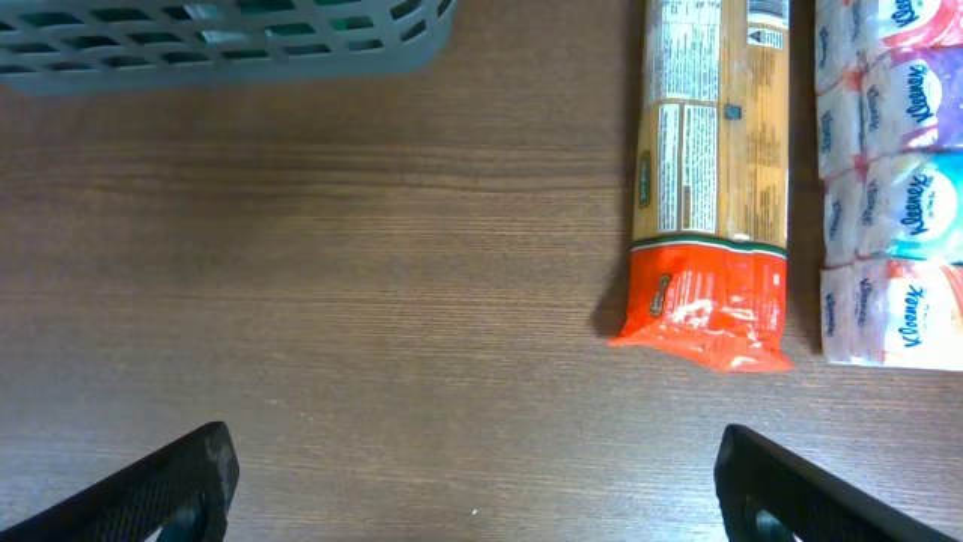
- If this photo were cut into a left photo and a right photo, which one, left or right, would the orange pack mostly be missing from? Format: JSON
- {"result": "left"}
- If the orange pack were removed, would the number of items to the left of the gripper, from the camera's view, go down? Format: JSON
- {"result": "no"}
